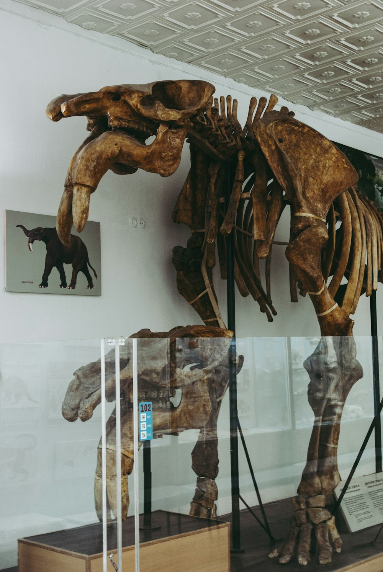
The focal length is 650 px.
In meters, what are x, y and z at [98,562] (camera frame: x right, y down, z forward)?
(-0.34, 1.01, 2.35)

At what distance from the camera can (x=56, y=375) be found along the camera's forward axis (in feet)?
8.61

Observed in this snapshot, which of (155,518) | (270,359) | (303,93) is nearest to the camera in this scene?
(155,518)

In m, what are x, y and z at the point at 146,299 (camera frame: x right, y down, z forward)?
(-0.32, 0.09, 4.59)

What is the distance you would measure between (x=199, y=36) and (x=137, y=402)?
3.22m

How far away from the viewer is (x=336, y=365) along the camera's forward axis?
3500mm

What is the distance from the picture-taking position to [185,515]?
2.64 metres

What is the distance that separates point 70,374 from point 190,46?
316 centimetres

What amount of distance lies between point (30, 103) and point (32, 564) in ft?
8.85

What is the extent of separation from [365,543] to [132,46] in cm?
364

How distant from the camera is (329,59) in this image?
521cm

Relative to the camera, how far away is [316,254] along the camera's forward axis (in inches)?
148

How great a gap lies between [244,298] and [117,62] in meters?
2.07

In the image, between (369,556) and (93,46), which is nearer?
(369,556)

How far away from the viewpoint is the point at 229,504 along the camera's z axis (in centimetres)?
288

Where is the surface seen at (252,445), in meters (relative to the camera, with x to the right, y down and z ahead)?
(0.27, 0.72, 2.91)

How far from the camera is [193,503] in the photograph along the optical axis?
2688 millimetres

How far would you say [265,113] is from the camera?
388 centimetres

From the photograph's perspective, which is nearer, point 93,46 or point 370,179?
point 93,46

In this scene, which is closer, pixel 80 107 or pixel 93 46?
pixel 80 107

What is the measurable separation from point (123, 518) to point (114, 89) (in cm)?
184

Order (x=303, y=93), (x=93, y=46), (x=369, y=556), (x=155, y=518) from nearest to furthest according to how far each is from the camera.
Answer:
(x=155, y=518)
(x=369, y=556)
(x=93, y=46)
(x=303, y=93)

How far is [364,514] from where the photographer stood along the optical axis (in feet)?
12.1
